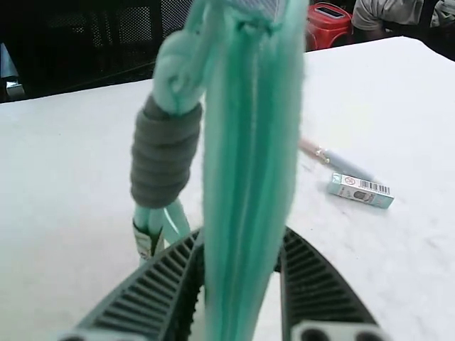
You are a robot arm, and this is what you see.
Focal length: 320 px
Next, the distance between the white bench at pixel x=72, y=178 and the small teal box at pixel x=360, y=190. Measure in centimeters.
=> Somewhere around 28.3 centimeters.
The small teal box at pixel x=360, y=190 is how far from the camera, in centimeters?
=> About 31.5 centimeters.
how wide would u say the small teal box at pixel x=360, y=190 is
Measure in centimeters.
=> Approximately 2.2 centimeters.
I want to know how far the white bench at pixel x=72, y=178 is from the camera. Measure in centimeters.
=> The depth is 31.6 centimeters.
